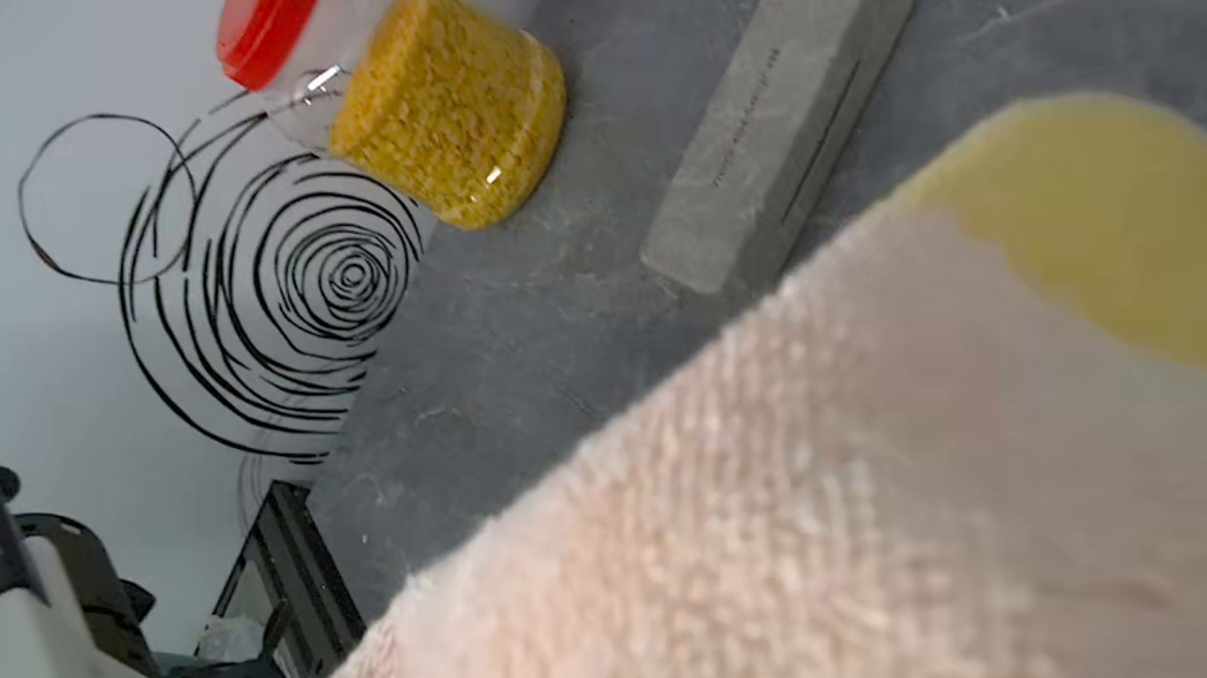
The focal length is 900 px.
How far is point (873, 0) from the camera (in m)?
0.397
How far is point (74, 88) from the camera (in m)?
0.634
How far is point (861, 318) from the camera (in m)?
0.068
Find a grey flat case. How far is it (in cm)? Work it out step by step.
Position in the image: (781, 120)
Edges: (716, 89), (843, 151)
Apparent span = √((843 - 716)² + (151 - 89)²) = 141 px
Real span ≈ 6.9 cm
Depth = focal length · real span / apparent span = 900 · 6.9 / 141 = 44.0 cm
